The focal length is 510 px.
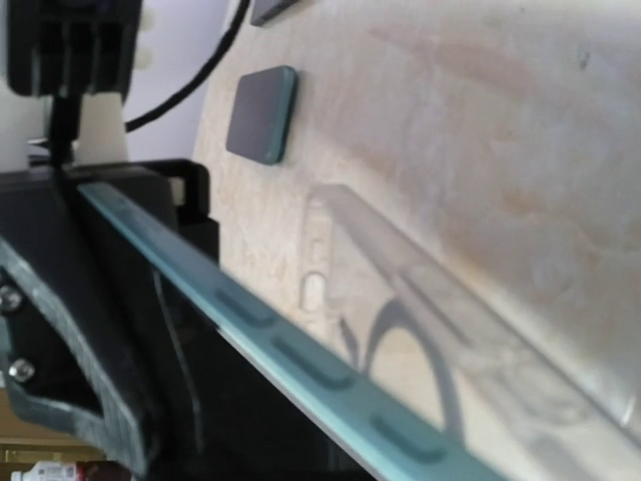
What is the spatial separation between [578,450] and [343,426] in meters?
0.10

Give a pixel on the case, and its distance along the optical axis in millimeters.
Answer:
[461, 371], 157 millimeters

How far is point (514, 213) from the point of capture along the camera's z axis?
0.16 m

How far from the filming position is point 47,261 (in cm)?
10.3

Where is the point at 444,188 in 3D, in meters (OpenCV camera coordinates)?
(0.049, -0.020, 0.190)

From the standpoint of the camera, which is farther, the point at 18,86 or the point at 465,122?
the point at 465,122

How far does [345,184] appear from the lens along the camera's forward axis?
264 millimetres

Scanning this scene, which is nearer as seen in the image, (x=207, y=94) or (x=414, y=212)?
(x=414, y=212)

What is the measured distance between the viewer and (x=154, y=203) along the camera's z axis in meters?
0.13

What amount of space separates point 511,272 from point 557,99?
0.06 metres

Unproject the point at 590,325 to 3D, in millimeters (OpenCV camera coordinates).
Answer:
(74, 23, 126)

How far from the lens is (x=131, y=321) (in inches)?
3.68

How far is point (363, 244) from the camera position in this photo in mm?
235

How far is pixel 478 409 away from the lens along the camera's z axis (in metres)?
0.15

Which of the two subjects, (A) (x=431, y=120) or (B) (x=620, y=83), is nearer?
(B) (x=620, y=83)

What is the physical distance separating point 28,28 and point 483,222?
0.15m

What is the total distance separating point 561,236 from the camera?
13.9 centimetres

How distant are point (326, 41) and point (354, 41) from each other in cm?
4.1
